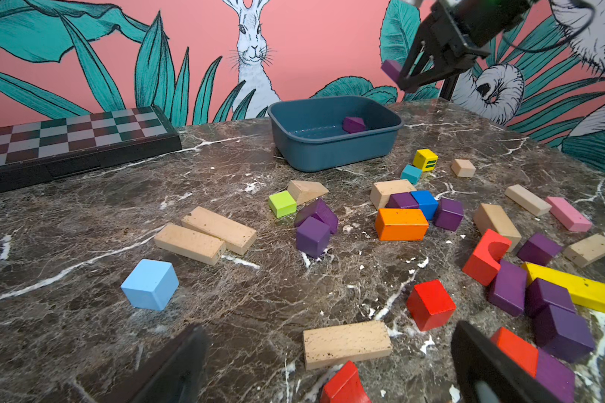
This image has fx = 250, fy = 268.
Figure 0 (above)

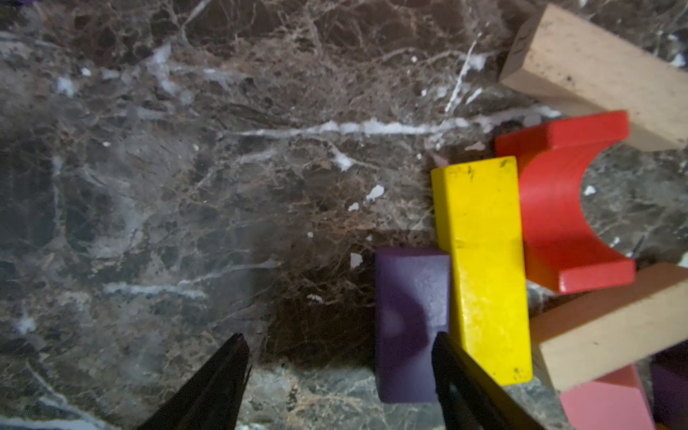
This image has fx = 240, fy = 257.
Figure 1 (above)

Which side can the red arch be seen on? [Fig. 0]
right
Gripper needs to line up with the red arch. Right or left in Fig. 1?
right
